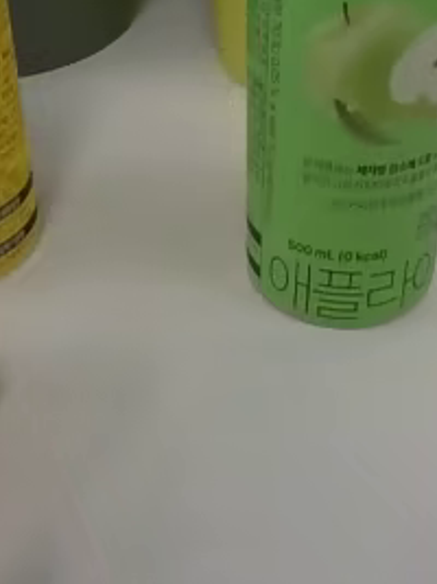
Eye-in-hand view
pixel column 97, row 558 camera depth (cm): 21.9
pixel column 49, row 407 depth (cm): 25.4
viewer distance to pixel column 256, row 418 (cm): 24.9
